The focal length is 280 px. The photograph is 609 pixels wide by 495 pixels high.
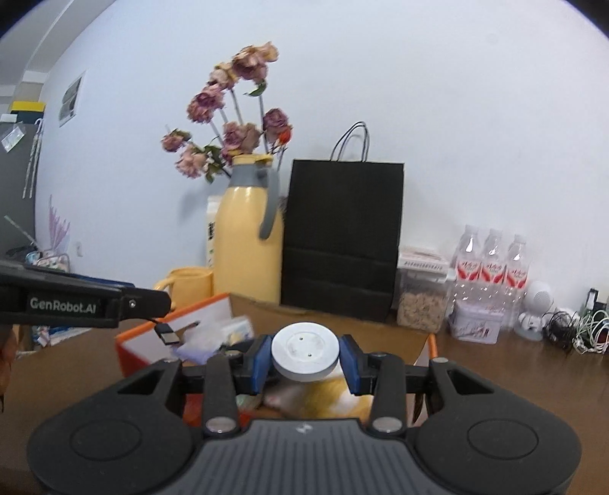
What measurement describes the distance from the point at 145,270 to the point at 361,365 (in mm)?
1119

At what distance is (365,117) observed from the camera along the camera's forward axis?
608mm

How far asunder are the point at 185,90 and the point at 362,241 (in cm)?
83.4

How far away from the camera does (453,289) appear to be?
0.558 metres

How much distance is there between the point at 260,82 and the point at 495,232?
0.580 metres

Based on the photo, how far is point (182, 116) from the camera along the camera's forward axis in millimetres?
809

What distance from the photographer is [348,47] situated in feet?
1.880

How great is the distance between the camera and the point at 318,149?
668 mm

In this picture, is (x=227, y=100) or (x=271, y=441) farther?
(x=227, y=100)

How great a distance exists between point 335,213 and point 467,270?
316mm

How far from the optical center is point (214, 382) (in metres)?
0.075

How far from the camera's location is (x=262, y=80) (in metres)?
0.424

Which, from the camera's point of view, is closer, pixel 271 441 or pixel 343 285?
pixel 271 441

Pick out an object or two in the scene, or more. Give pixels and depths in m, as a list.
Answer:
- white round cap (306, 350): 0.141 m

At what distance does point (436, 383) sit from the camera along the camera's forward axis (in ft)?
0.245

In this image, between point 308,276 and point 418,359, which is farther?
point 308,276

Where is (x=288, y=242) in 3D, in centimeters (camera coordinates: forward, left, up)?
(63.1, 3.9, 7.3)

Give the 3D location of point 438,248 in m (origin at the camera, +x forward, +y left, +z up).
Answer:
(0.611, -0.310, 0.062)
